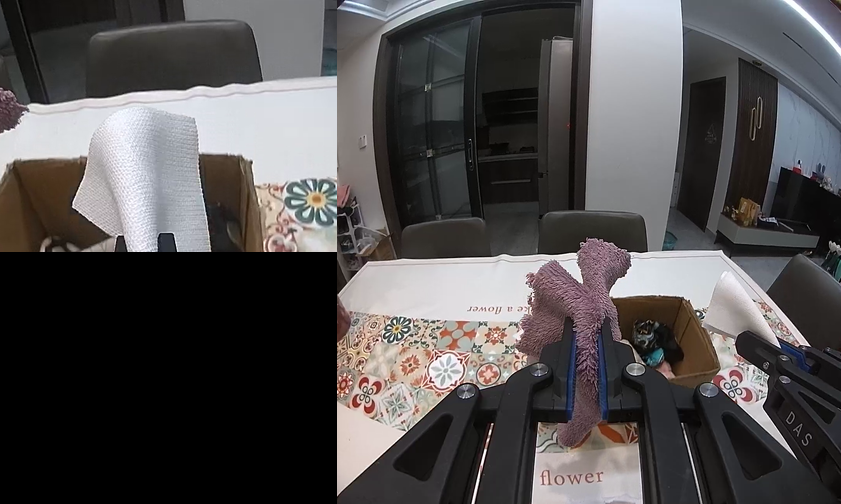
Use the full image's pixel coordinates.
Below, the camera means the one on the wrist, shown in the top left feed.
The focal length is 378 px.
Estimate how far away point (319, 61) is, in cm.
151.4
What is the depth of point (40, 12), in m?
3.414
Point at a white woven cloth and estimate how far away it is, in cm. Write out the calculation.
Position in the image: (144, 166)
Edge pixels: (101, 228), (206, 217)
Size in pixels = √((206 − 101)² + (228 − 217)²) = 106 px
Actual size ≈ 3.9 cm
Depth = focal length × actual size ÷ size in pixels = 378 × 3.9 ÷ 106 = 13.9 cm
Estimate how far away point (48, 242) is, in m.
0.398
